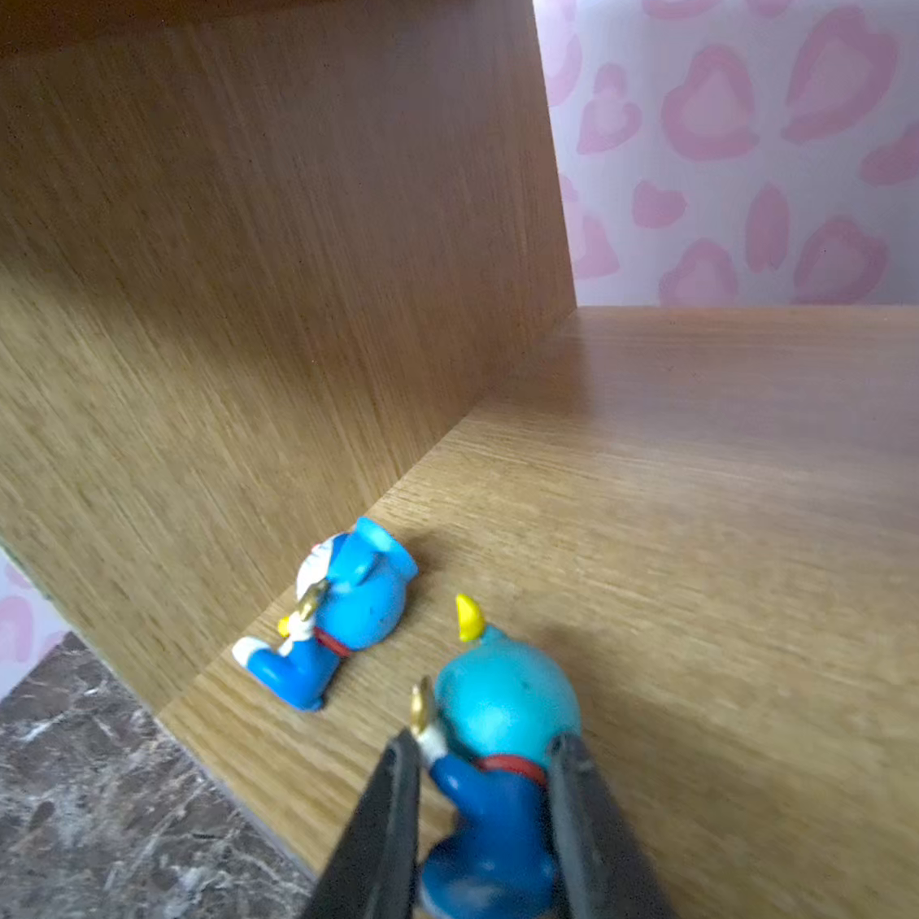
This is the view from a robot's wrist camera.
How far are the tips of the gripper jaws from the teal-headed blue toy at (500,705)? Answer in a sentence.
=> Right now, the teal-headed blue toy at (500,705) is 12 millimeters from the gripper tips.
